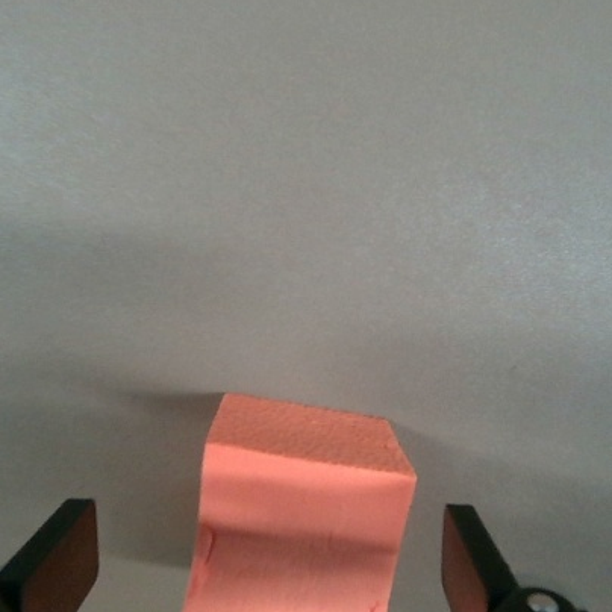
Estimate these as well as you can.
From the fingertips, the distance to the orange block at 296,552 comes to 2 cm.
